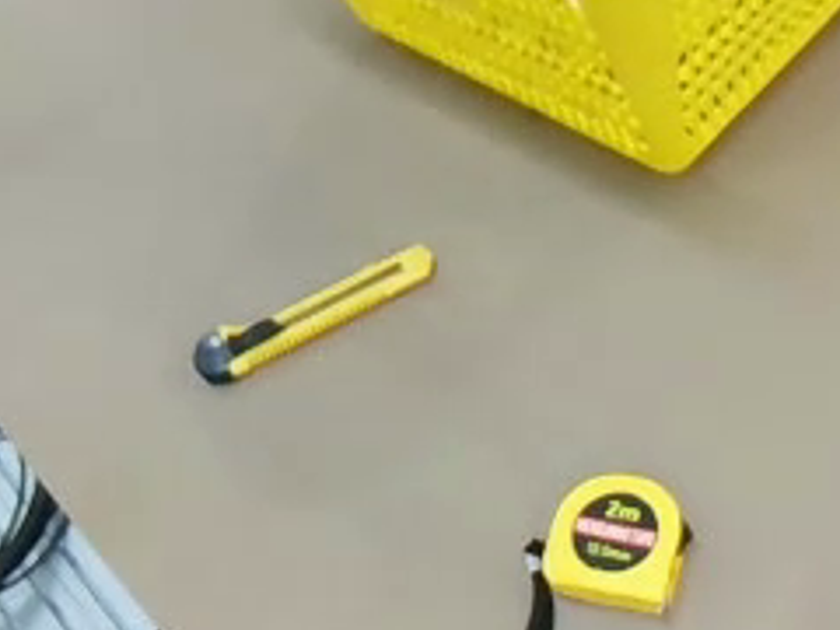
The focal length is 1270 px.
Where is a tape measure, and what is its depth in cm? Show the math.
Location: (614, 547)
Endpoints: (532, 591), (680, 519)
Size in pixels = √((680 - 532)² + (591 - 519)²) = 165 px
Actual size ≈ 7.4 cm
Distance = focal length × actual size / size in pixels = 1270 × 7.4 / 165 = 57.0 cm
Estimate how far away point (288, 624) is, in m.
0.591
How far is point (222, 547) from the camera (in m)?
0.629
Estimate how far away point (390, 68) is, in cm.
81.1
